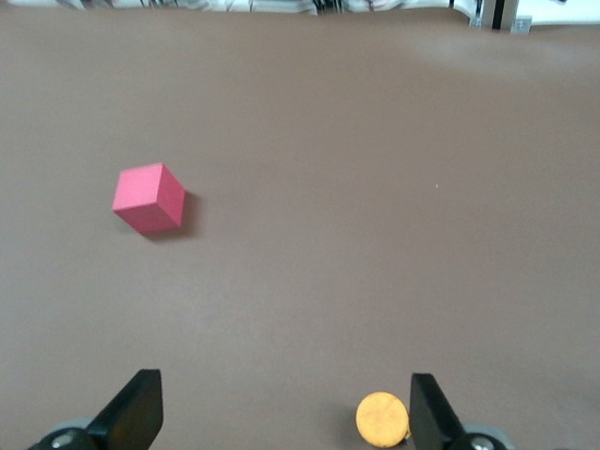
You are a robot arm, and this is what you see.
From where the camera is, is the spot at column 59, row 424 the more distant one compared to the spot at column 54, row 239? No
Depth check: is the spot at column 211, row 231 in front of the spot at column 174, row 144 from the camera's point of view? Yes
What's the distance between the spot at column 210, row 428 and the spot at column 211, row 231? Approx. 22.6 cm
